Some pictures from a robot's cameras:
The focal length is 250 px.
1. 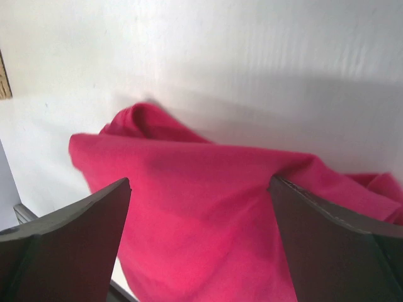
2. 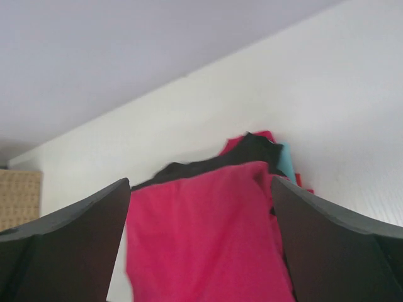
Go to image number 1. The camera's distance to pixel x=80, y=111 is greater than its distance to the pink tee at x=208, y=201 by 12 centimetres.
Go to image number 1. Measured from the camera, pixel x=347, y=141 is 13 centimetres away.
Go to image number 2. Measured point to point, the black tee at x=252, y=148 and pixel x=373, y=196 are 17 centimetres apart.
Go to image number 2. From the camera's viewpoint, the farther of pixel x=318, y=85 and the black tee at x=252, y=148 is pixel x=318, y=85.
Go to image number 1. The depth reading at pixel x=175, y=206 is 18 centimetres.
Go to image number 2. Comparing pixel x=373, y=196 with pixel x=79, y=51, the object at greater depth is pixel x=79, y=51.
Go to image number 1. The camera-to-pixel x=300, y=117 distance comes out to 14 centimetres.
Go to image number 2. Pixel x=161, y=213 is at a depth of 33 centimetres.
